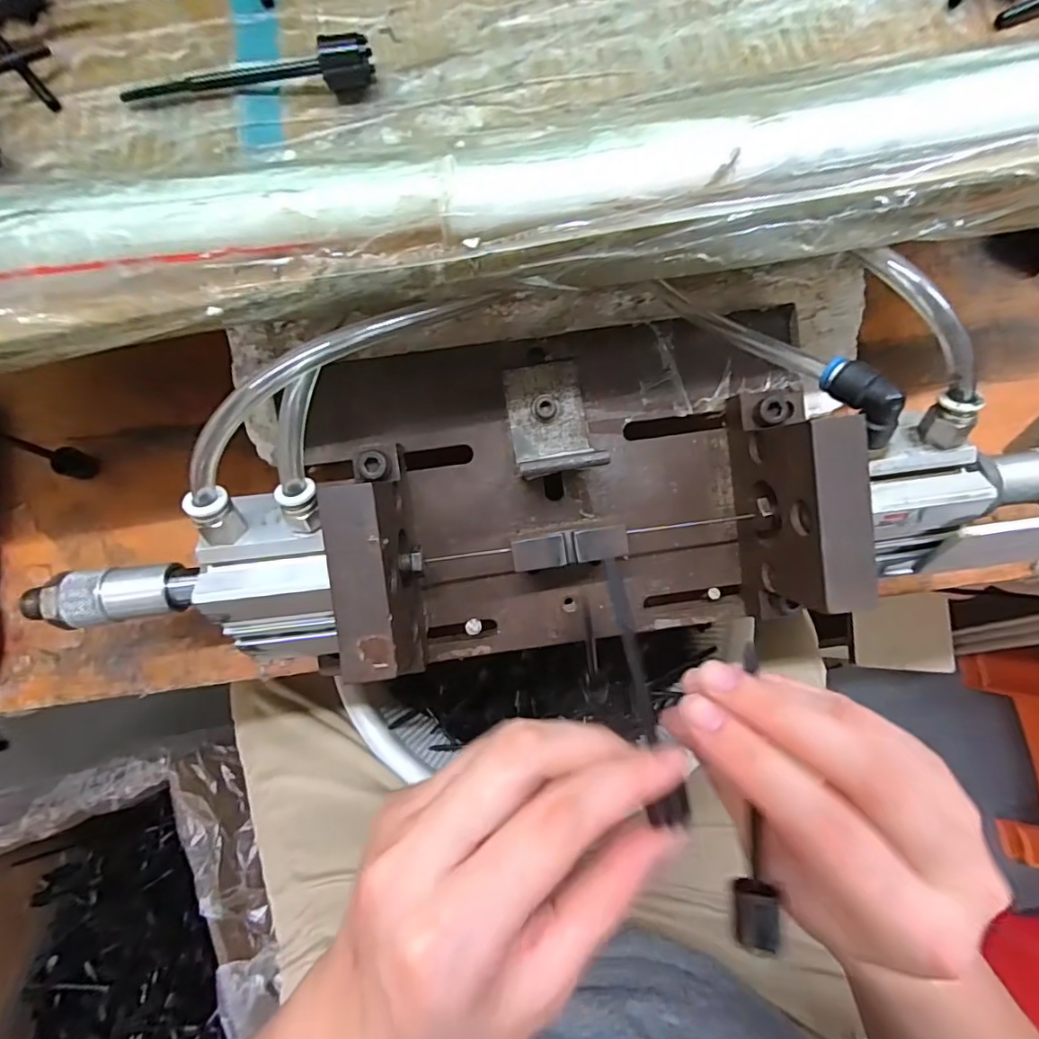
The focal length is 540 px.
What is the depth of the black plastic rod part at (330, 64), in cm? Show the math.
Edges: (123, 91), (369, 89)
Actual size ≈ 8.4 cm
Apparent size = √((369 - 123)² + (91 - 89)²) = 246 px
Distance from the camera = focal length · actual size / apparent size = 540 · 8.4 / 246 = 18.4 cm
